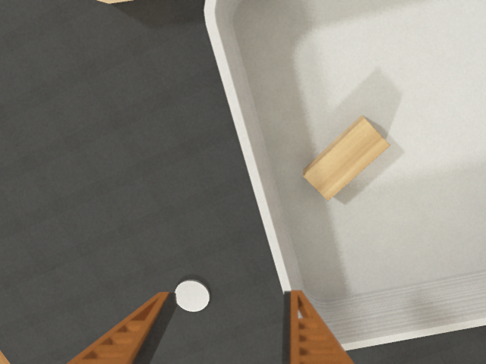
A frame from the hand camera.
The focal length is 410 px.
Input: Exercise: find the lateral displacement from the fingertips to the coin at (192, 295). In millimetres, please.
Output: Left: 36 mm.
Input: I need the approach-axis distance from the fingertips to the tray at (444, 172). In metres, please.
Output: 0.080 m.
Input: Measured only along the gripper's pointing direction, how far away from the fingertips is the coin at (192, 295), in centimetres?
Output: 8.7 cm.
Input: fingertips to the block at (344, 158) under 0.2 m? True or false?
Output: True.
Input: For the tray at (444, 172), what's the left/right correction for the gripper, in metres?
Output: Right: 0.096 m.
